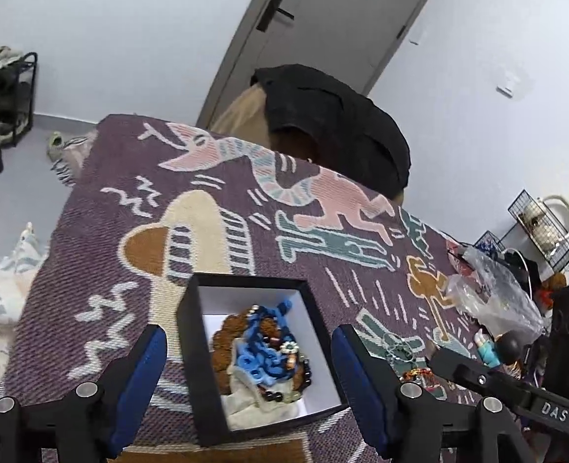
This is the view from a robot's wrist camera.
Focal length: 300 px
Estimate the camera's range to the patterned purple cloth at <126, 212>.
Approximately 287 mm.
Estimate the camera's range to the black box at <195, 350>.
Approximately 187 mm.
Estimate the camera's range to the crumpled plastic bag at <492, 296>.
Approximately 491 mm.
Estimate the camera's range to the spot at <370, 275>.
Approximately 438 mm.
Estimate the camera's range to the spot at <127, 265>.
Approximately 245 mm.
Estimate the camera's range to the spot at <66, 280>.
Approximately 191 mm.
